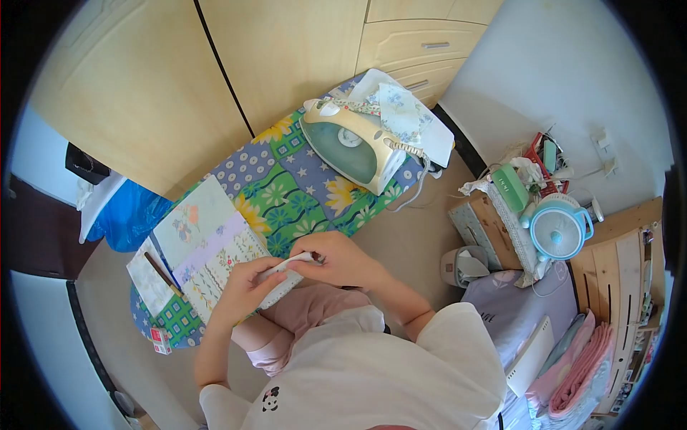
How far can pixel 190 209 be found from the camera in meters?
0.39

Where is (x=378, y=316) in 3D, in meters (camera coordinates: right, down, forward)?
(0.089, 0.240, 0.510)

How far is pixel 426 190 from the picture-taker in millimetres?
1018

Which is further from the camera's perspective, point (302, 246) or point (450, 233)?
point (450, 233)

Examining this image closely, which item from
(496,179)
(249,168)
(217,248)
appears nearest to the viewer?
(217,248)

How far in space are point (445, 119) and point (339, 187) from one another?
0.92m

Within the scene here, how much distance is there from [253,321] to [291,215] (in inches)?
11.82

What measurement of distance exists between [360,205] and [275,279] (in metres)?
0.22

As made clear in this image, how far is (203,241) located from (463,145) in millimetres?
1190

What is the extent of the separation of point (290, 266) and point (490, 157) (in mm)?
1009

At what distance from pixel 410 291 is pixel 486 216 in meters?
0.56

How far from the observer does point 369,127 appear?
1.091 feet

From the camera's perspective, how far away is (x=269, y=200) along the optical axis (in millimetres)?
415

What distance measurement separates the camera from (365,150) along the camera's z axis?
379 mm

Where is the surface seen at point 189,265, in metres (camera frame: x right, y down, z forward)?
(-0.312, 0.092, 0.361)

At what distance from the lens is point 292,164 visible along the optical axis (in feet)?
1.43

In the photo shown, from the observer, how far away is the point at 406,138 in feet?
1.47

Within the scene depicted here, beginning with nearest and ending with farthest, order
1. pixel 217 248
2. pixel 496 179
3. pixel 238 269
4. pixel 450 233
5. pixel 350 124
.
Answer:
pixel 238 269, pixel 350 124, pixel 217 248, pixel 496 179, pixel 450 233

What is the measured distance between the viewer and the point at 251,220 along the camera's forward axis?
0.40 metres

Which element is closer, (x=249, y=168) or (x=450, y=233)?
(x=249, y=168)

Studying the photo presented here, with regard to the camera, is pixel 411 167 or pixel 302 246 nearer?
pixel 302 246

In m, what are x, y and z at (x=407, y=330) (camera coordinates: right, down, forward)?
(0.128, 0.218, 0.385)

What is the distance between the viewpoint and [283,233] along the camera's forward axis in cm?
40.3
